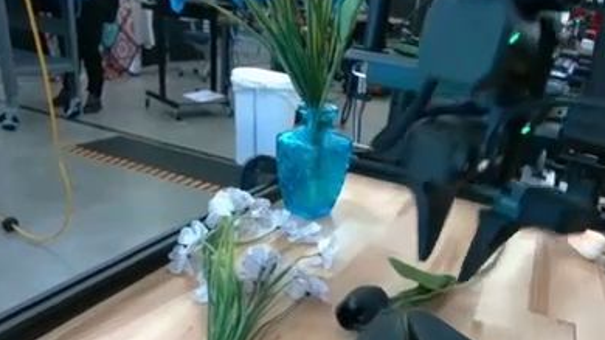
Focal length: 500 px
In real life, the blue vase is about 125 mm long.
A gripper closing on the blue vase needs an opening of about 84 mm.
